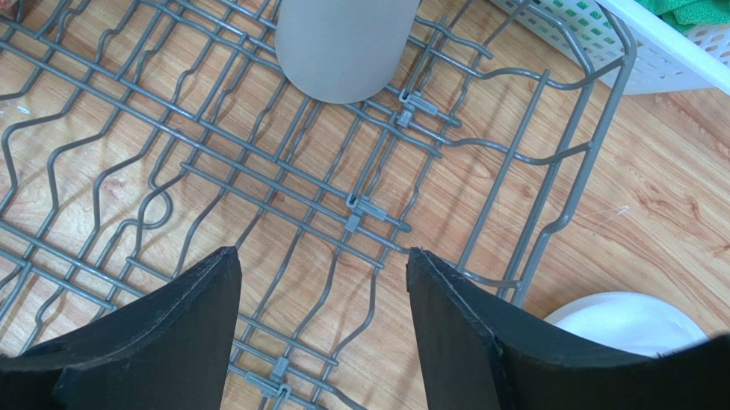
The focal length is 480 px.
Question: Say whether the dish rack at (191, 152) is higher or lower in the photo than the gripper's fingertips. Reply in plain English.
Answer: The dish rack at (191, 152) is higher in the photo.

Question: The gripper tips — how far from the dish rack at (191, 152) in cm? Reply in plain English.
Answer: The dish rack at (191, 152) lies roughly 20.3cm from the fingertips.

